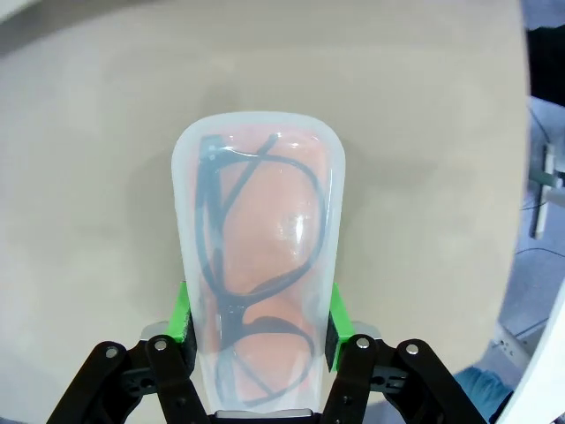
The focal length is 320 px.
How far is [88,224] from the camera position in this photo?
16.8cm

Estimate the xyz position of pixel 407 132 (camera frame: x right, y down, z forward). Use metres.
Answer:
(0.073, -0.050, 0.173)

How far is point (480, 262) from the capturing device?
0.219m

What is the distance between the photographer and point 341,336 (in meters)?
0.106

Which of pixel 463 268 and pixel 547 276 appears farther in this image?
pixel 547 276

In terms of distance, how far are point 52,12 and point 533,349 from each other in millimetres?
821

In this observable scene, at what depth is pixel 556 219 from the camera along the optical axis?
138.2 cm

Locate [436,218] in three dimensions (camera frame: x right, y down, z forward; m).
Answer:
(0.103, 0.000, 0.198)

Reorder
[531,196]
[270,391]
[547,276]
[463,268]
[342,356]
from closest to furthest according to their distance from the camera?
[342,356]
[270,391]
[463,268]
[531,196]
[547,276]

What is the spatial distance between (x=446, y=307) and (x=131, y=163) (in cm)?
24.9

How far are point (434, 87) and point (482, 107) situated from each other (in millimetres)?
42

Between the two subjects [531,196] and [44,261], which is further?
[531,196]

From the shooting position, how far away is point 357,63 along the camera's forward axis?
6.09 inches

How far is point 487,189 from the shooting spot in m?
0.196

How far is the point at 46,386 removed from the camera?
0.212 metres

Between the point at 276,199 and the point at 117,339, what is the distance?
0.585ft

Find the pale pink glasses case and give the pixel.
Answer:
(255, 257)

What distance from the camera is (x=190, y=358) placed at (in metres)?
0.106
